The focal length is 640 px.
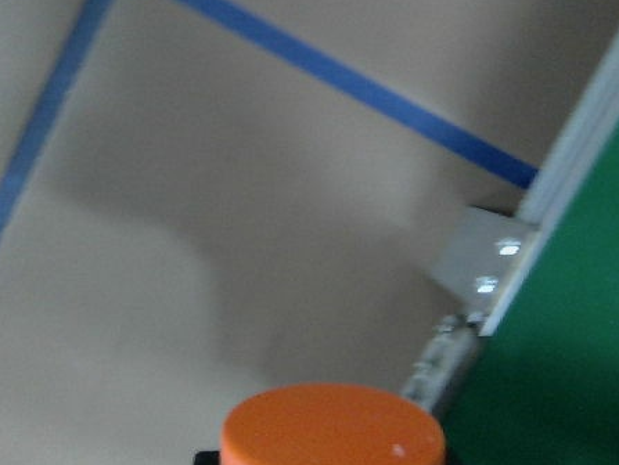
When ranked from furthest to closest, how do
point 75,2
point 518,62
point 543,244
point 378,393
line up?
point 518,62 → point 75,2 → point 543,244 → point 378,393

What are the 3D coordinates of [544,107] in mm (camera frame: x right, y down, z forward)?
(99, -53, 274)

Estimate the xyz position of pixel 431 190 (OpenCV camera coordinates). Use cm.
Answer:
(5.2, -1.8, 27.7)

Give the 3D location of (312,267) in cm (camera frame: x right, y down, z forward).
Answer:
(0.1, 1.5, 27.8)

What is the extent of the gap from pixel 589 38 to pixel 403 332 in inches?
5.74

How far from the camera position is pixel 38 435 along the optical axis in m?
0.278

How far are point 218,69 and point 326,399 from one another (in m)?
0.155

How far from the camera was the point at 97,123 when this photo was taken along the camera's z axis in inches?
10.23

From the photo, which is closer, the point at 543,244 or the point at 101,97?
the point at 543,244

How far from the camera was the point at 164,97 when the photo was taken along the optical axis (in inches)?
10.27

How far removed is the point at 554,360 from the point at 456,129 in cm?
10.5

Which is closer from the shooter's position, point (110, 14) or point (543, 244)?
point (543, 244)

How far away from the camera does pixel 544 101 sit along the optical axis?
0.274m

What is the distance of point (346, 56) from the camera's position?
0.871 feet

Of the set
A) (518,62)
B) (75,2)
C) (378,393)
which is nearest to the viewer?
(378,393)

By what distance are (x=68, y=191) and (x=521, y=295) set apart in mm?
181

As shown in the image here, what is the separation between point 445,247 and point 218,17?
13.5 centimetres

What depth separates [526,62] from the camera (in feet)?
0.891

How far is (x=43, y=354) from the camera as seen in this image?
0.273 m

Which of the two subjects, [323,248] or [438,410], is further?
[323,248]

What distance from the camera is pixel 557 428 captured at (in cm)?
22.2

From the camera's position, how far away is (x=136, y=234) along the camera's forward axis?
0.881 ft

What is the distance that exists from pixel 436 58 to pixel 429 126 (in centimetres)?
2.8
